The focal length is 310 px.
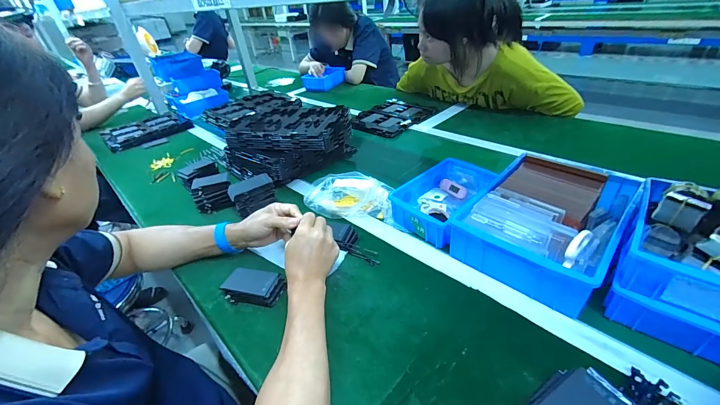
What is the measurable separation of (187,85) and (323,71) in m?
0.644

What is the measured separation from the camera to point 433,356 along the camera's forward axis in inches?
15.50

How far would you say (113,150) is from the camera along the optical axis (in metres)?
1.111

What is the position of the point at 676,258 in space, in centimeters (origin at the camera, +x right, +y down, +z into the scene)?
(38.2, 6.7, 37.5)

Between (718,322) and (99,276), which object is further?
(99,276)

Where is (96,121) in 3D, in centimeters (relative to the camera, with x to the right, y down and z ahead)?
(-116.8, -35.7, 138.0)

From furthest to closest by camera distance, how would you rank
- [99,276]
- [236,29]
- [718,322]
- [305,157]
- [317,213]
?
[236,29] → [305,157] → [317,213] → [99,276] → [718,322]

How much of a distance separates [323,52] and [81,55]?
3.822ft

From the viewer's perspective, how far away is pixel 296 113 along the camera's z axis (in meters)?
0.898

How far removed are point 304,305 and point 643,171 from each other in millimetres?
1414

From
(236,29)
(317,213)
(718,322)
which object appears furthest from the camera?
(236,29)

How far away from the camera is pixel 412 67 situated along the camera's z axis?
4.095ft

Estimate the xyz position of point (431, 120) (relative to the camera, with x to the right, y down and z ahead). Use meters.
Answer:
(0.243, -0.277, 1.056)

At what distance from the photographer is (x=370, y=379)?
377 mm

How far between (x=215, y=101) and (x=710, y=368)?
1.625 meters

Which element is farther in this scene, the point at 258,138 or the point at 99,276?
the point at 258,138

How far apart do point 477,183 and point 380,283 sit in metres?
0.309

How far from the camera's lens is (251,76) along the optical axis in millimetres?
1701

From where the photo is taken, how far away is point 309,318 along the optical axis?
38.6 centimetres

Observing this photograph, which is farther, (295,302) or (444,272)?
(444,272)

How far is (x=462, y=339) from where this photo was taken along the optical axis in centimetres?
40.8

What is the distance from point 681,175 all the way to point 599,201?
2.807 feet

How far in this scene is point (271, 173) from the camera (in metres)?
0.737
